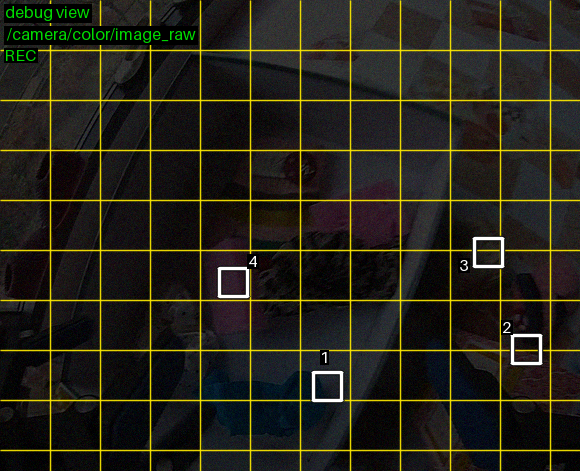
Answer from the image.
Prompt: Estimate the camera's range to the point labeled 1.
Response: around 25cm

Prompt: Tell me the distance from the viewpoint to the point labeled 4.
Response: around 24cm

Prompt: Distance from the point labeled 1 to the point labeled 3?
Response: around 17cm

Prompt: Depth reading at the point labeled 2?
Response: around 22cm

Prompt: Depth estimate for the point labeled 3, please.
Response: around 21cm

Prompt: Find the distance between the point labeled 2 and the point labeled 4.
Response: around 26cm

